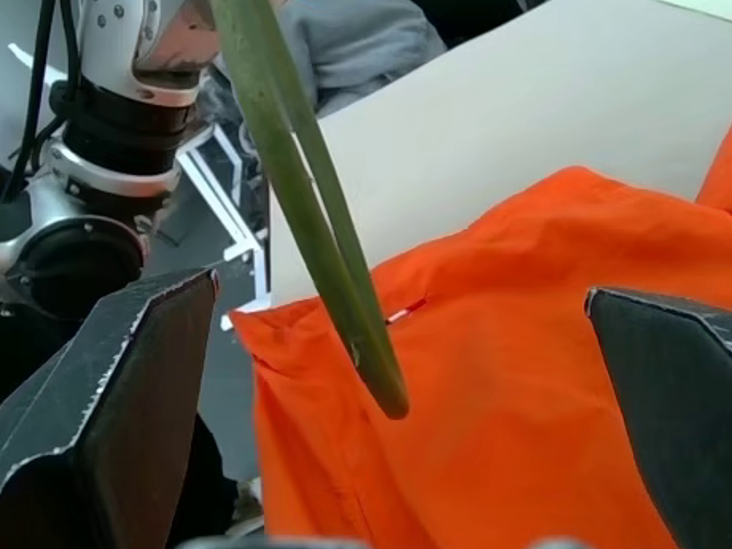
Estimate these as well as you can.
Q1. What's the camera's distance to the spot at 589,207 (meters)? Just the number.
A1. 0.33

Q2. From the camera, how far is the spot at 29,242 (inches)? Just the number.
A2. 12

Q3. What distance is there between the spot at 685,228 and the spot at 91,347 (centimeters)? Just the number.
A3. 29

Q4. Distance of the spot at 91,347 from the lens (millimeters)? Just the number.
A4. 68

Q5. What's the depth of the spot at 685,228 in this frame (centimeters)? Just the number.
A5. 29

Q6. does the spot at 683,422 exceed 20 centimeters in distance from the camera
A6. nope

